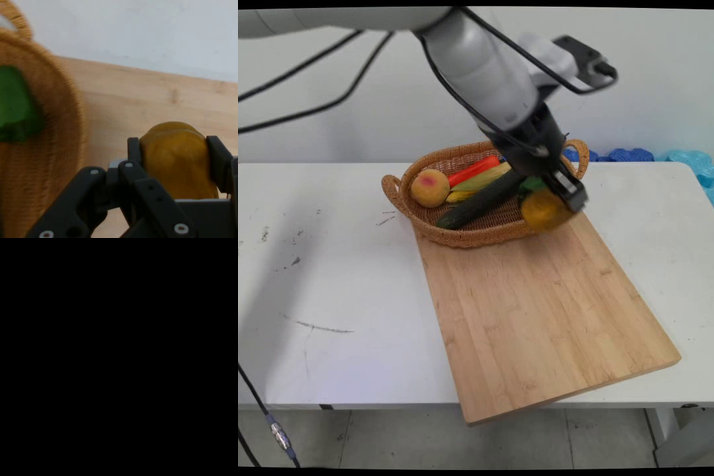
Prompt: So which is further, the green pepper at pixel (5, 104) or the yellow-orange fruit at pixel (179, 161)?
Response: green pepper

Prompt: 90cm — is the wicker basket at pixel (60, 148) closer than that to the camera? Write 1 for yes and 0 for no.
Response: 1

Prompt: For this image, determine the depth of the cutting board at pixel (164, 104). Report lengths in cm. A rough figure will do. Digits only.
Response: 39

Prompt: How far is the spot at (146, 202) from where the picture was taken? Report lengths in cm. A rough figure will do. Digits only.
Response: 11

